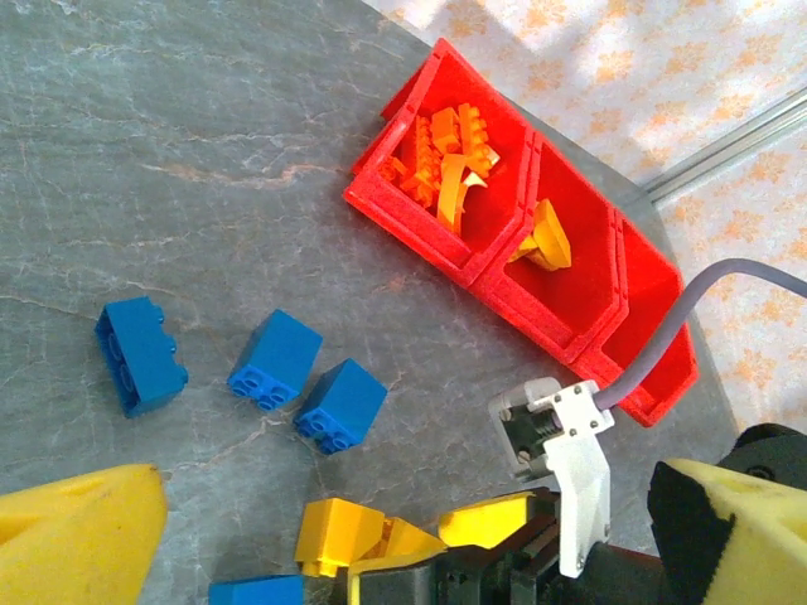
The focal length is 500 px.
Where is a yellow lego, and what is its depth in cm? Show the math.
Position in the image: (341, 530)
Endpoints: (331, 577), (348, 502)
Span in pixels = √((348 - 331)² + (577 - 502)²) = 77 px
Actual span ≈ 3.6 cm
Distance from the camera = focal length · actual span / span in pixels = 500 · 3.6 / 77 = 23.4 cm
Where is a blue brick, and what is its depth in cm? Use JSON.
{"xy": [139, 352], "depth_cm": 22.0}
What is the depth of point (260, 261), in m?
0.315
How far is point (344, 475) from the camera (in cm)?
29.1
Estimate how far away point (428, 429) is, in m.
0.342
